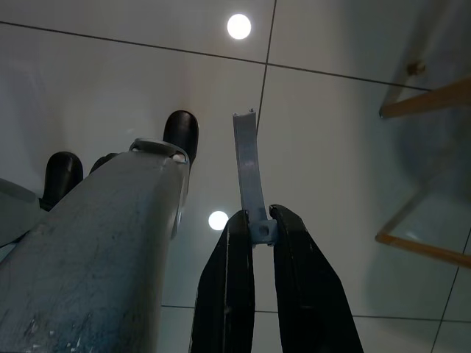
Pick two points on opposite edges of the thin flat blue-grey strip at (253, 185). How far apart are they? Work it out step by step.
Real span ~ 4.9 cm
Opposite edges: (240, 114), (264, 243)
Span in the image = sqrt((264 - 240)**2 + (243 - 114)**2) = 131 px
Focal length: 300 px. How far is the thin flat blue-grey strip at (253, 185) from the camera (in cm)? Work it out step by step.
Distance = focal length * real span / span in the image = 300 * 4.9 / 131 = 11.2 cm
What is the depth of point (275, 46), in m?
0.598
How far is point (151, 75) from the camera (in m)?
0.585
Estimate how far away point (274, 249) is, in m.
0.094
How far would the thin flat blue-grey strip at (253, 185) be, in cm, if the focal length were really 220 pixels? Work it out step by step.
Distance = focal length * real span / span in the image = 220 * 4.9 / 131 = 8.2 cm
